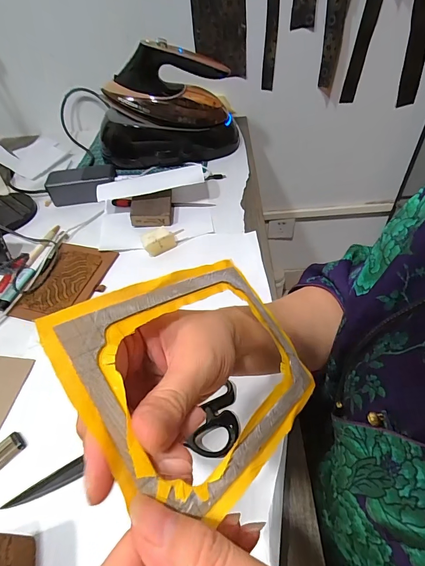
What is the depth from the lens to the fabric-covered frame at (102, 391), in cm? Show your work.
Edges: (98, 297), (221, 521)
Actual size parallel to the image plane ~ 14.0 cm
Size in the image = sqrt((221 - 98)**2 + (521 - 297)**2) = 256 px
Focal length ~ 320 px
Distance from the camera = focal length * actual size / size in the image = 320 * 14.0 / 256 = 17.5 cm
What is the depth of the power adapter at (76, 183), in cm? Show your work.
Edges: (44, 186), (115, 175)
Actual size parallel to the image plane ~ 14.0 cm
Size in the image = sqrt((115 - 44)**2 + (186 - 175)**2) = 72 px
Distance from the camera = focal length * actual size / size in the image = 320 * 14.0 / 72 = 62.2 cm
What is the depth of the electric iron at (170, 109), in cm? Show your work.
Edges: (99, 131), (238, 130)
Actual size parallel to the image plane ~ 28.7 cm
Size in the image = sqrt((238 - 99)**2 + (131 - 130)**2) = 139 px
Distance from the camera = focal length * actual size / size in the image = 320 * 28.7 / 139 = 66.1 cm
